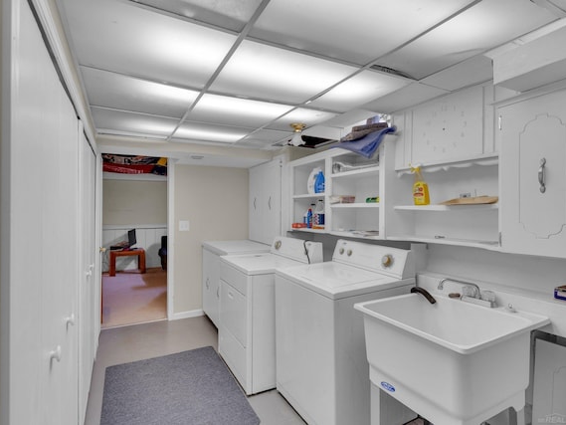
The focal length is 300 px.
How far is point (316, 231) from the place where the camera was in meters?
2.89

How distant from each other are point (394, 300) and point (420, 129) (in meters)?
1.19

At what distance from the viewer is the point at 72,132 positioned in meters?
1.55

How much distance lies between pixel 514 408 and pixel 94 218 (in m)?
3.34

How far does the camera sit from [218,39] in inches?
53.0

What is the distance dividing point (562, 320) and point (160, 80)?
95.3 inches

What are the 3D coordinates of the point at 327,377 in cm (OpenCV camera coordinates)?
(26, 98, 180)

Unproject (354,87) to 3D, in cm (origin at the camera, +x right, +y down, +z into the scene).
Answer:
(44, -77, 188)

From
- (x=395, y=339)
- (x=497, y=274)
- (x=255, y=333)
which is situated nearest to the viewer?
(x=395, y=339)

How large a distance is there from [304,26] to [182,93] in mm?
1004

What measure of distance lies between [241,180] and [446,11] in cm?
339

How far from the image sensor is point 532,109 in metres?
1.46

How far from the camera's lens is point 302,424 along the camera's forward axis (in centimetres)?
202

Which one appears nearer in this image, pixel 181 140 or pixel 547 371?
pixel 547 371

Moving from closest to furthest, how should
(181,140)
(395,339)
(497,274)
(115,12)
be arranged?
(115,12) → (395,339) → (497,274) → (181,140)

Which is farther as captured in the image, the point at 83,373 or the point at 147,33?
the point at 83,373

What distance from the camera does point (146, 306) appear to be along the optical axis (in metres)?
4.36

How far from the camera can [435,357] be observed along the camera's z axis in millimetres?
1286

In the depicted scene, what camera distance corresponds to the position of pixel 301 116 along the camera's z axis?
247 cm

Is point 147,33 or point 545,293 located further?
point 545,293

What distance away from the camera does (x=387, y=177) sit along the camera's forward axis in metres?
2.26

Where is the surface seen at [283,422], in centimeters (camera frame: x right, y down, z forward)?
(0, 140, 203)

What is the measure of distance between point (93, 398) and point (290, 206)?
235 centimetres
